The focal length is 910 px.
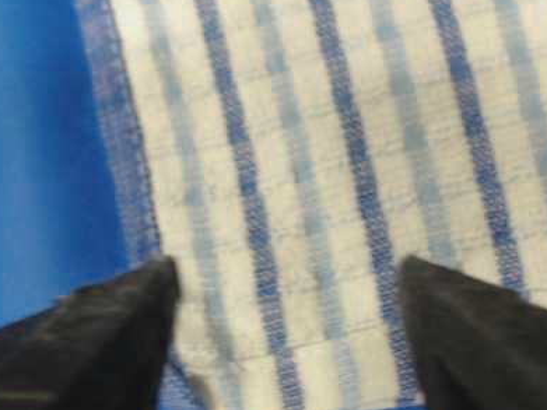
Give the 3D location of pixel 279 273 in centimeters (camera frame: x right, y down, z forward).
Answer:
(0.1, 1.6, 20.7)

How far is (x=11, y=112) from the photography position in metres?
0.230

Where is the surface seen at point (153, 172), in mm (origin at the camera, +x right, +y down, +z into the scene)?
(-29, -8, 216)

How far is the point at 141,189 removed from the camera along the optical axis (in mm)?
217

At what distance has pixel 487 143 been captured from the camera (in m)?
0.201

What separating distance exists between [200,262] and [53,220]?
40 millimetres

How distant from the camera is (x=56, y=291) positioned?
0.723ft

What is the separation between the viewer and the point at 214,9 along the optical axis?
8.58 inches

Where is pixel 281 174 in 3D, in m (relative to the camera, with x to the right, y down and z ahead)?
(0.002, -0.007, 0.210)

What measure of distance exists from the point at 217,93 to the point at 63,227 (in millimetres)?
50

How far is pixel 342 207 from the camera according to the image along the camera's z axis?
206mm

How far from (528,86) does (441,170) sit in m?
0.026

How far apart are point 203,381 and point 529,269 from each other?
0.253 ft

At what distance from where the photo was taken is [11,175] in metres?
0.227

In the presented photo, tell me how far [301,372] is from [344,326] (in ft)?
0.047

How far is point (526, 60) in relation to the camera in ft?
0.659

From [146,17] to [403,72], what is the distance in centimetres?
6.4

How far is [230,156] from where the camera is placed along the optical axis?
21.3 cm
